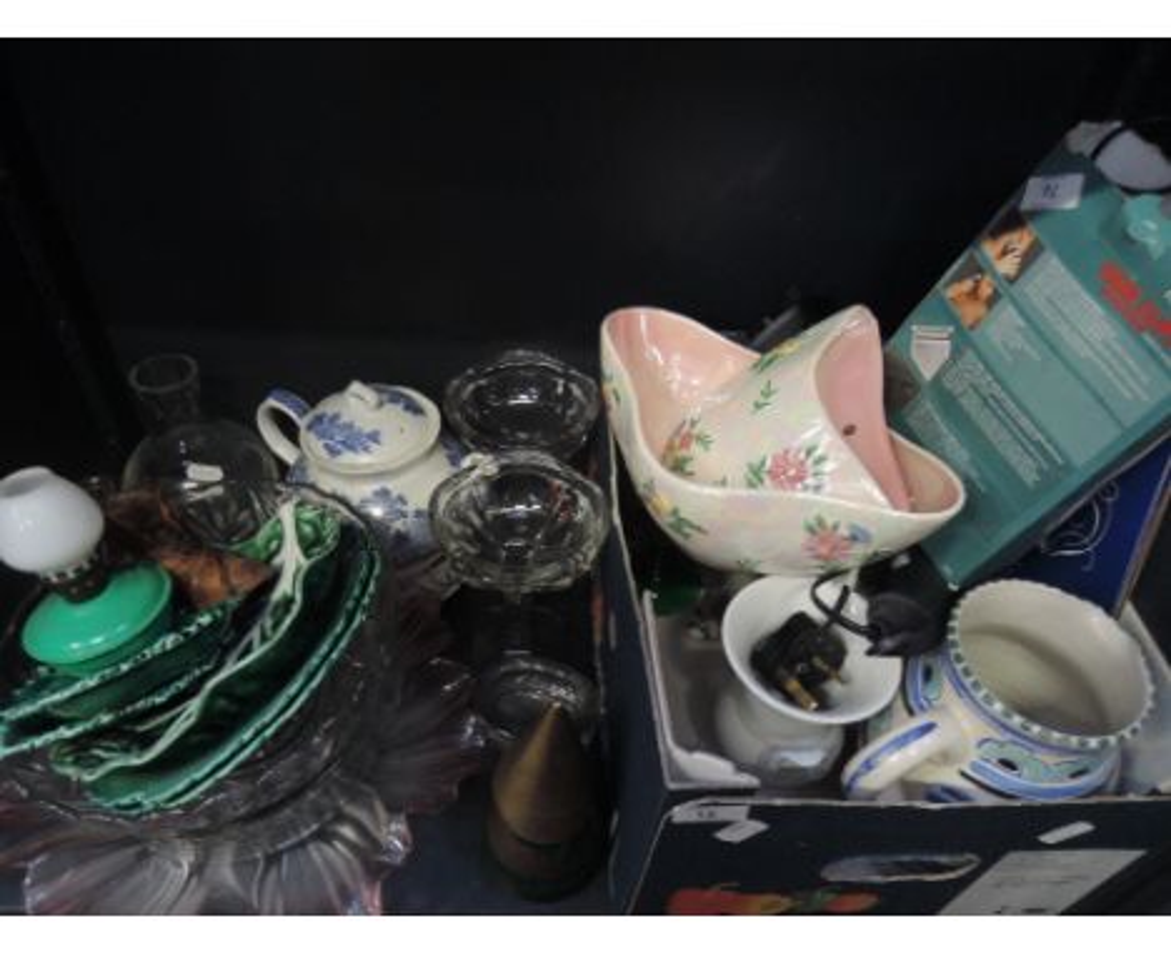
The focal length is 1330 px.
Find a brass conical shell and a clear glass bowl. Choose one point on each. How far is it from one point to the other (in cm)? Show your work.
Brass conical shell: at (546, 782), depth ≈ 87.2 cm
Clear glass bowl: at (519, 521), depth ≈ 107.7 cm
Difference in the image plane ≈ 16.6 cm
Depth difference = 107.7 − 87.2 = 20.5 cm
Straight-line distance = √(difference in the image plane² + depth difference²) = √(16.6² + 20.5²) = 26.4 cm
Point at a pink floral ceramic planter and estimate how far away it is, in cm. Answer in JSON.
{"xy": [746, 479], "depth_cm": 88.2}
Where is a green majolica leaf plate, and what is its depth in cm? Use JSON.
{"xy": [243, 694], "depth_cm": 77.3}
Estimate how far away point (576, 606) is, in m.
1.119
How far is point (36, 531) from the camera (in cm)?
73.4
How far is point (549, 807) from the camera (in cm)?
88.2
